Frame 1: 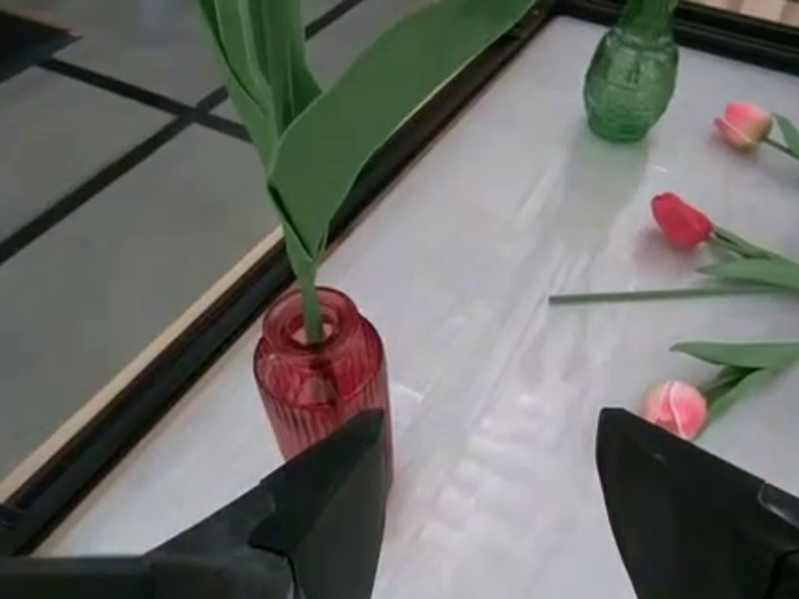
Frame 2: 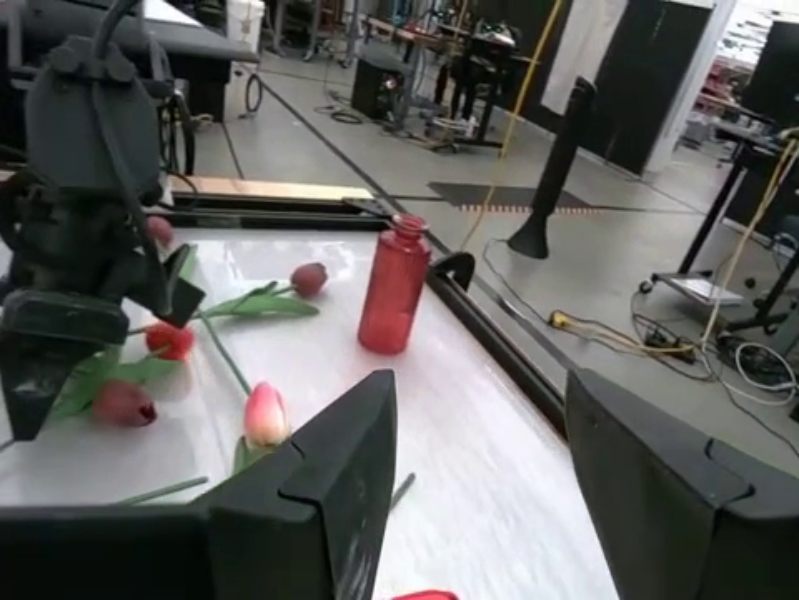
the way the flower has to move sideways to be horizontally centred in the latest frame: right.
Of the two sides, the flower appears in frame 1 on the right.
